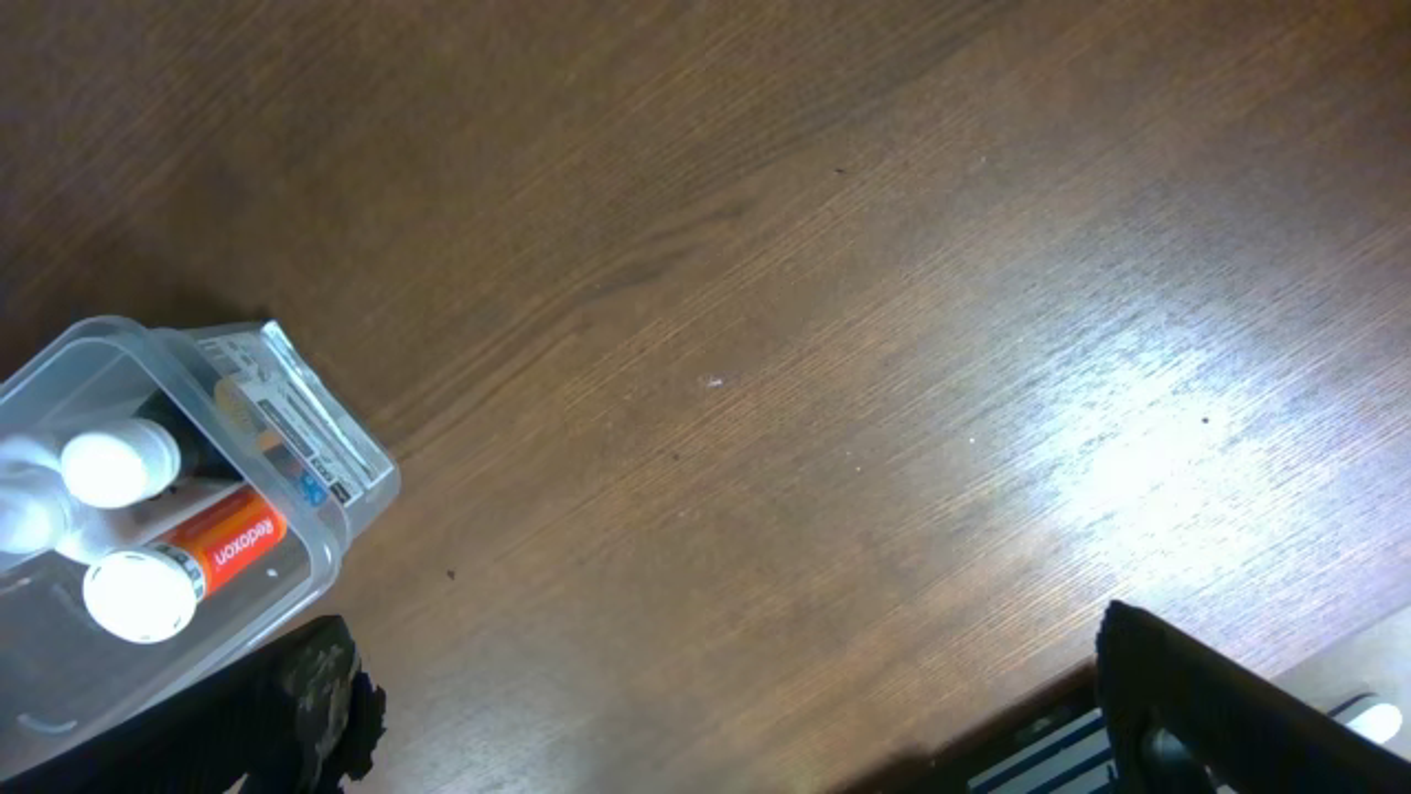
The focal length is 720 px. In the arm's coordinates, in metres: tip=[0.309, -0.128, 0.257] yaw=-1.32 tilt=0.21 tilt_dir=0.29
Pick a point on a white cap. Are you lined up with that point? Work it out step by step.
White cap: at (120, 462)
Spot straight below the gripper: (707, 348)
Gap right in the picture ≈ -0.209 m
Gap up in the picture ≈ -0.024 m
Picture right, in the arm's axes = (cos(yaw), sin(yaw)) = (cos(-1.32), sin(-1.32)) = (0.248, -0.969)
Picture up, in the arm's axes = (-sin(yaw), cos(yaw)) = (0.969, 0.248)
Move = gap right × picture right + gap up × picture up = -0.209 × (0.248, -0.969) + (-0.024) × (0.969, 0.248) = (-0.075, 0.197) m
Goal = tip + move = (0.309, -0.128) + (-0.075, 0.197) = (0.234, 0.069) m
Distance to move = √((-0.075)² + 0.197²) = 0.211 m
Lined up (within 0.02 m)? 0.211 ≥ 0.02, so no
